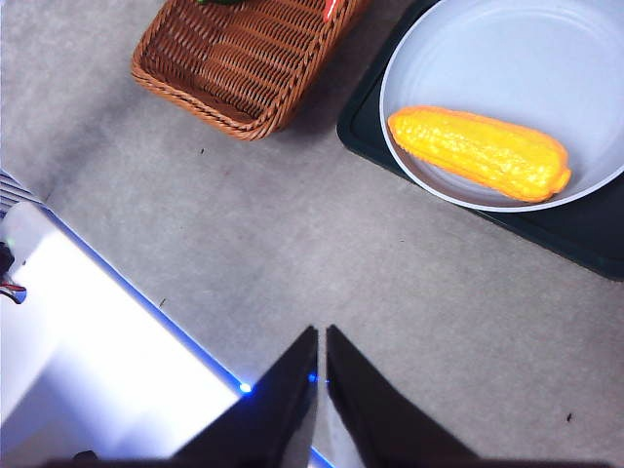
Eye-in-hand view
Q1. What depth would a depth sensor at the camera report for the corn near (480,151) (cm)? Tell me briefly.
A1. I'd estimate 31.1 cm.

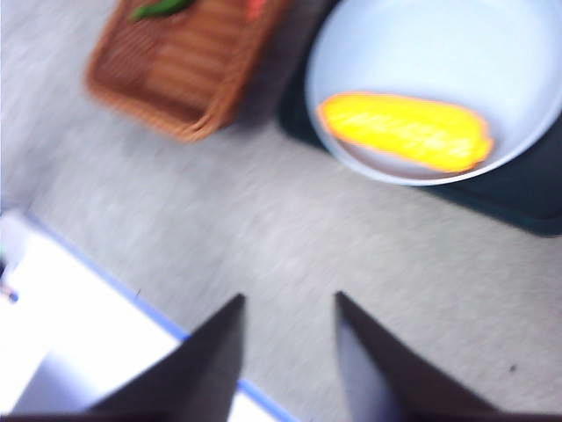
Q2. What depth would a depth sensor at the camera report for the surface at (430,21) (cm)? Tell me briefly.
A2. I'd estimate 34.8 cm.

